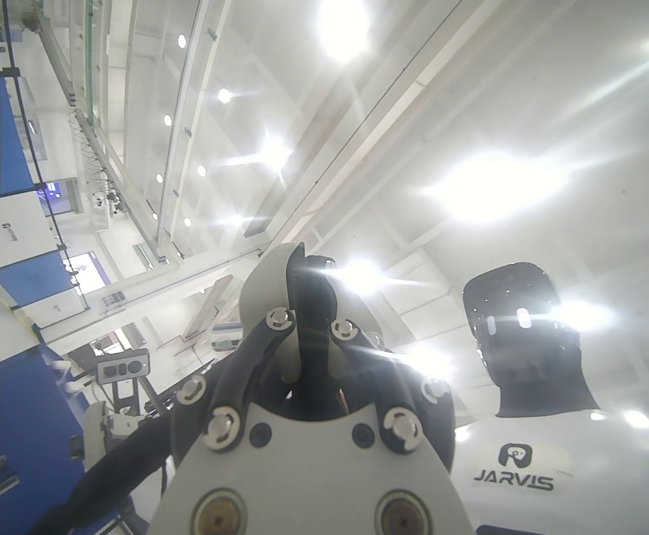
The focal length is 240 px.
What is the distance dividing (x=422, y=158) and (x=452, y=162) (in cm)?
55.7

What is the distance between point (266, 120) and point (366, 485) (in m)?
5.660

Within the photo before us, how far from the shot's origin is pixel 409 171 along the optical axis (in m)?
4.916

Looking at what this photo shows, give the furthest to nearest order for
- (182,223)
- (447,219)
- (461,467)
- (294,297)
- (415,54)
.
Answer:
(182,223) → (447,219) → (415,54) → (461,467) → (294,297)

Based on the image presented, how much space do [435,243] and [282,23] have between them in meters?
4.891

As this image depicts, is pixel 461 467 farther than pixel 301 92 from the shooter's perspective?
No

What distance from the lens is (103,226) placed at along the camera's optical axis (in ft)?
20.912

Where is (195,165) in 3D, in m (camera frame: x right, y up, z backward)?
(-2.875, 2.430, -5.696)

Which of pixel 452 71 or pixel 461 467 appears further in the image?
pixel 452 71

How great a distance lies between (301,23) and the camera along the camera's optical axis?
3.536 m

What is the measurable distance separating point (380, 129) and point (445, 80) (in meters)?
1.237

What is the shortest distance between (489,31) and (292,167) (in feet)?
13.254

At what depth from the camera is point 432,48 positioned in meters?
3.306

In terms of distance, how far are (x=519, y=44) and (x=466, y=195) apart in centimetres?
228.3

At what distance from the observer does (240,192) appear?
6178 mm

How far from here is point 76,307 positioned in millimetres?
4871

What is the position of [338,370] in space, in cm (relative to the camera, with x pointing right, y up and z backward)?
(0.9, -4.2, -9.7)

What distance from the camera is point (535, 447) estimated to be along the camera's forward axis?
0.235m

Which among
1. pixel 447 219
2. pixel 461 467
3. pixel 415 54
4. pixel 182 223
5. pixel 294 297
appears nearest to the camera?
pixel 294 297

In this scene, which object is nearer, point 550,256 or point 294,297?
point 294,297

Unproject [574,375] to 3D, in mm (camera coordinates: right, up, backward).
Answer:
(392, -164, -333)

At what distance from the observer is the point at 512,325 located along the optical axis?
399mm

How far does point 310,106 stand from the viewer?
175.96 inches
